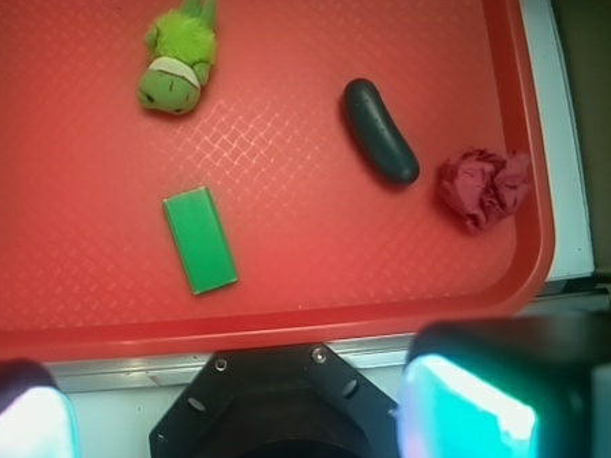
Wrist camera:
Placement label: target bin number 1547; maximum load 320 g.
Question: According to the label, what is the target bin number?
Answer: 1547

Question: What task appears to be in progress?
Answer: Picking up small objects

Question: At what distance from the camera does the spot at <596, 207> appear?
Answer: 32.5 cm

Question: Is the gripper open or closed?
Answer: Open

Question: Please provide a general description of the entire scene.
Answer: A red tray with a textured surface holds a green plush figure, a green rectangular block, a dark green cucumber-shaped object and a crumpled reddish piece of material that resembles paper. Black parts of a robotic device are visible along the lower edge of the photo, with bright, glowing areas at both lower corners.

